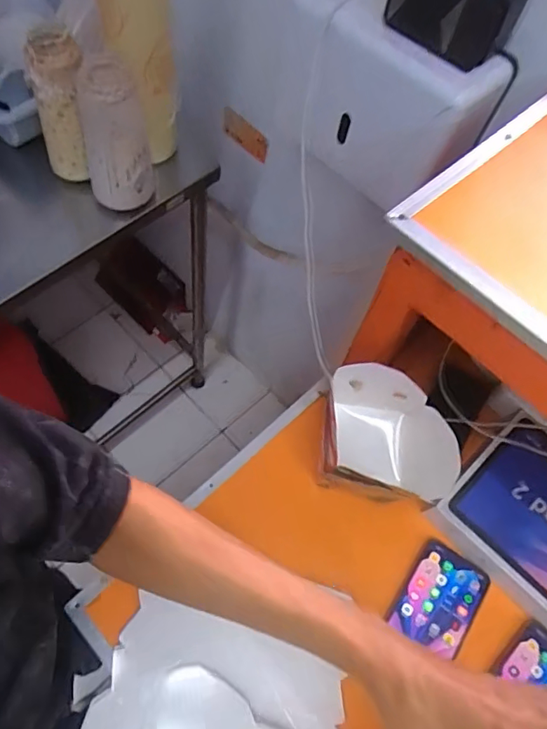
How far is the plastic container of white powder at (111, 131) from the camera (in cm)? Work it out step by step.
Opposite edges: (100, 50), (128, 212)
Physical span ≈ 23.3 cm
Span in the image = √((128 − 100)² + (212 − 50)²) = 164 px
Focal length ≈ 510 px
Distance from the camera = focal length × physical span / span in the image = 510 × 23.3 / 164 = 72.5 cm
